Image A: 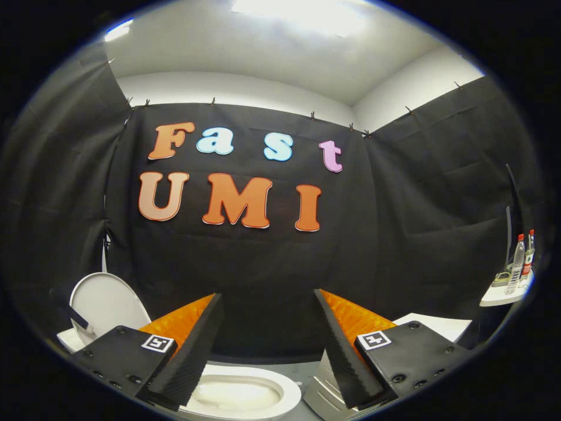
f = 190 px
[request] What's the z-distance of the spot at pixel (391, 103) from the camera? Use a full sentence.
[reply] From the viewpoint of this photo, the spot at pixel (391, 103) is 151.2 centimetres away.
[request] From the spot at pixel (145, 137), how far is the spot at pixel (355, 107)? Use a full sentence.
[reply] Taking depth into account, the spot at pixel (145, 137) and the spot at pixel (355, 107) are 246.3 centimetres apart.
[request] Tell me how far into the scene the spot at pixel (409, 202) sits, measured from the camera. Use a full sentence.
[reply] Relative to the camera, the spot at pixel (409, 202) sits at a depth of 118.0 centimetres.
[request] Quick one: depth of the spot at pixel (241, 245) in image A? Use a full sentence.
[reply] The range from the camera to the spot at pixel (241, 245) in image A is 107.9 centimetres.
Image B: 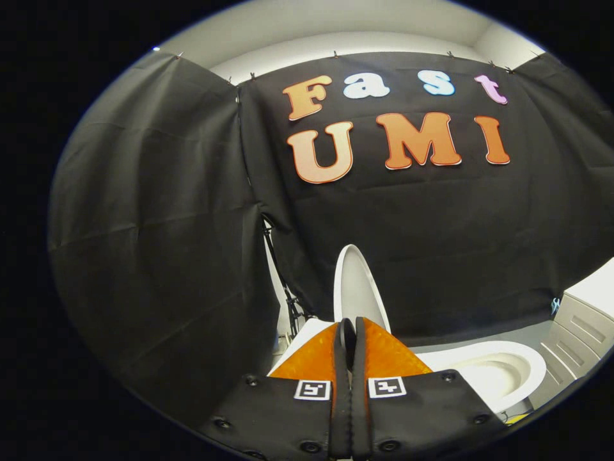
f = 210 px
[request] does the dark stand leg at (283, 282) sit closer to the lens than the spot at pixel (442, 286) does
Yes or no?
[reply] no
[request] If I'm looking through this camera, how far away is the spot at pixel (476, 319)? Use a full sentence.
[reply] The camera's distance to the spot at pixel (476, 319) comes out to 88.2 centimetres.
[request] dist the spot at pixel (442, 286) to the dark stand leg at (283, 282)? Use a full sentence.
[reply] As the crow flies, the spot at pixel (442, 286) to the dark stand leg at (283, 282) is 97.3 centimetres.
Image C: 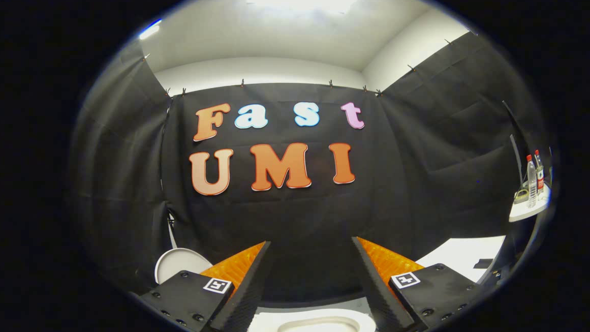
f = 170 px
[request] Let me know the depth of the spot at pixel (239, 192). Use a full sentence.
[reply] The camera sees the spot at pixel (239, 192) at a depth of 103.9 centimetres.
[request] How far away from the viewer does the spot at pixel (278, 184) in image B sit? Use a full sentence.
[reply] As far as I can tell, the spot at pixel (278, 184) in image B is 115.4 centimetres from the camera.
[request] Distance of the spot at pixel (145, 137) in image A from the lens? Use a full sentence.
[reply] Along the camera's viewing axis, the spot at pixel (145, 137) in image A is 102.2 centimetres out.
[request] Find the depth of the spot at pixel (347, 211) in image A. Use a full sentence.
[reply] In camera coordinates, the spot at pixel (347, 211) in image A has a depth of 133.5 centimetres.
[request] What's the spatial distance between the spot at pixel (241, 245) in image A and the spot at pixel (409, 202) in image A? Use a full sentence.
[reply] The spot at pixel (409, 202) in image A lies at a distance from the spot at pixel (241, 245) in image A of about 122.3 centimetres.
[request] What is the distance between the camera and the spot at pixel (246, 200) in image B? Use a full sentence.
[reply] The spot at pixel (246, 200) in image B appears at a camera distance of 109.5 centimetres.
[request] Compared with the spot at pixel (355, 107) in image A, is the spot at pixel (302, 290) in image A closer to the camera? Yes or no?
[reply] yes
